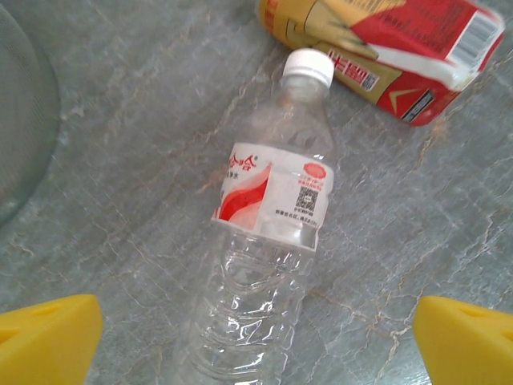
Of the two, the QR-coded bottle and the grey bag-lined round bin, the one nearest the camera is the QR-coded bottle.
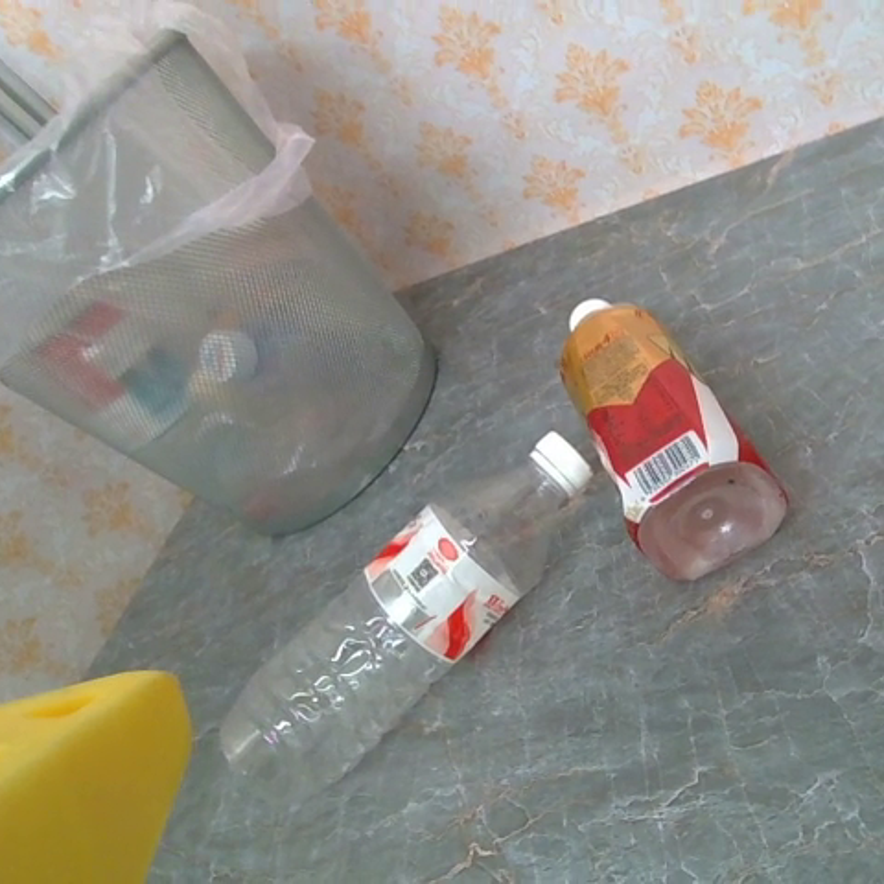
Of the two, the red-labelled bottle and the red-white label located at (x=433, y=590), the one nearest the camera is the red-labelled bottle.
